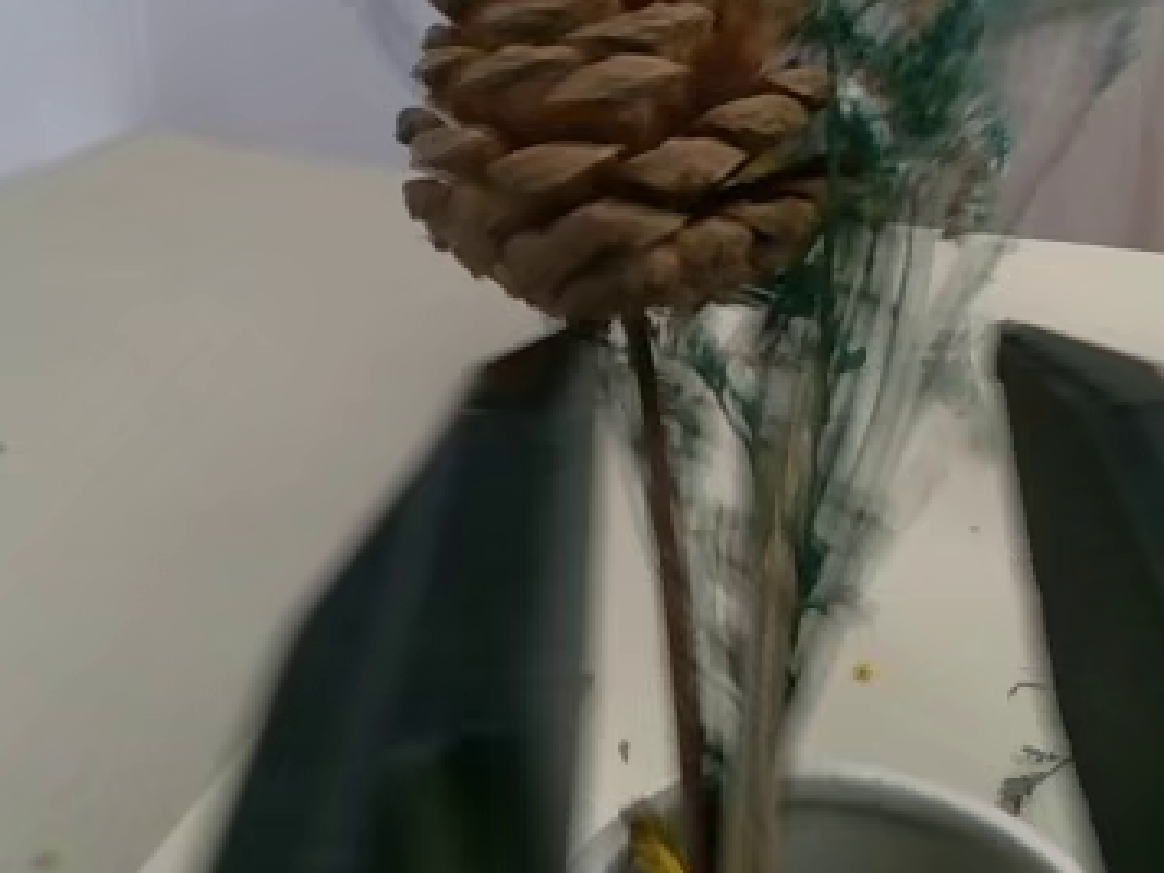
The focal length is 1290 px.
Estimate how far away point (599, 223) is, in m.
0.106
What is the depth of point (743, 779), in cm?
13.0
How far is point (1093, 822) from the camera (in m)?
0.081
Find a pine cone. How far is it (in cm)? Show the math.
Location: (609, 135)
Edges: (426, 89), (825, 89)
Size in pixels = 825 - 426 = 399 px
True size: about 3.5 cm
Distance from the camera = focal length * true size / size in pixels = 1290 * 3.5 / 399 = 11.3 cm
